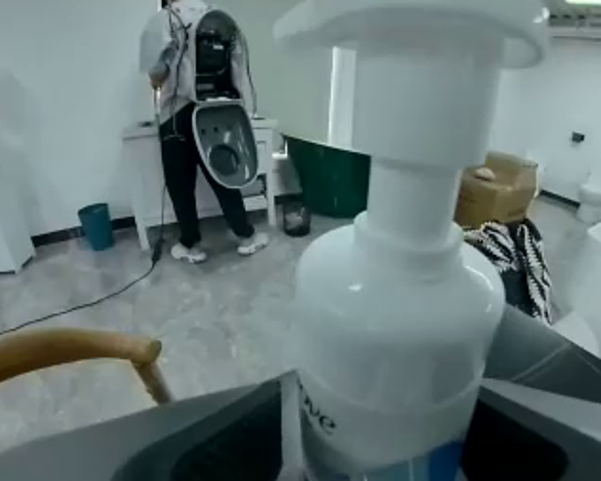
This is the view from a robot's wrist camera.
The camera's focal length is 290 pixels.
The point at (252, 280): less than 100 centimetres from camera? No
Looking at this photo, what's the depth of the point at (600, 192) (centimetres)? Its depth is about 232.6 centimetres.
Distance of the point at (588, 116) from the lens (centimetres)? Estimated at 258.9 centimetres.
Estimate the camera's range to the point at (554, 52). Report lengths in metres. Somewhere near 2.764 metres.
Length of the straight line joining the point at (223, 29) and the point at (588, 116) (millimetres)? Around 4630 millimetres.
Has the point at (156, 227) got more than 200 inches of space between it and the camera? No
